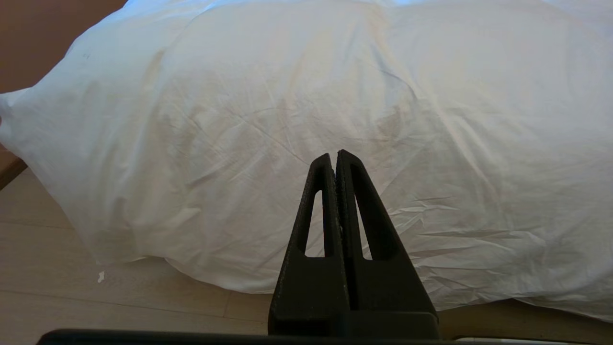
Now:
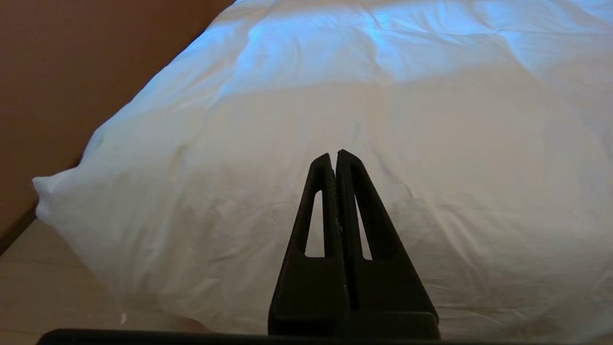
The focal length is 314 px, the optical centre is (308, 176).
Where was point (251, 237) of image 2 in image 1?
[235, 151]
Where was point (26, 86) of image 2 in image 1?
[4, 37]
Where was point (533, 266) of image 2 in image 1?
[552, 175]
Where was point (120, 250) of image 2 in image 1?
[90, 172]
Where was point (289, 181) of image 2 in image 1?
[277, 86]
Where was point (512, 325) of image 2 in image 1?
[525, 252]
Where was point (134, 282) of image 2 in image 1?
[106, 213]
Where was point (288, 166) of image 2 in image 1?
[277, 70]
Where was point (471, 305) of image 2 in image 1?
[479, 229]
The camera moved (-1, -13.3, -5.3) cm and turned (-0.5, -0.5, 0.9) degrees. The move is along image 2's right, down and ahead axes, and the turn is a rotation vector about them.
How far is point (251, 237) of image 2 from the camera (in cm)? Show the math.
Same point in image 1: (235, 151)
Lens distortion: small
Without the rotation = (235, 151) rotated by (0.5, 0.5, -0.9) degrees = (237, 149)
Shift in y = 149 − 237 = -88 px
Pixels from centre = 149 − 176 = -27 px
Depth = (focal length × move down − pixels from centre × move ahead) ÷ shift = (314 × (-13.3) − (-27) × (-5.3)) ÷ (-88) = (-4176.2 − 143.1) ÷ (-88) = -4319.3 ÷ (-88) = 49.1 cm
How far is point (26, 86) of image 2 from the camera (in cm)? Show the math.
Same point in image 1: (4, 37)
Lens distortion: small
Without the rotation = (4, 37) rotated by (0.5, 0.5, -0.9) degrees = (6, 40)
Shift in y = 40 − 86 = -46 px
Pixels from centre = 40 − 176 = -136 px
Depth = (focal length × move down − pixels from centre × move ahead) ÷ shift = (314 × (-13.3) − (-136) × (-5.3)) ÷ (-46) = (-4176.2 − 720.8) ÷ (-46) = -4897 ÷ (-46) = 106.5 cm
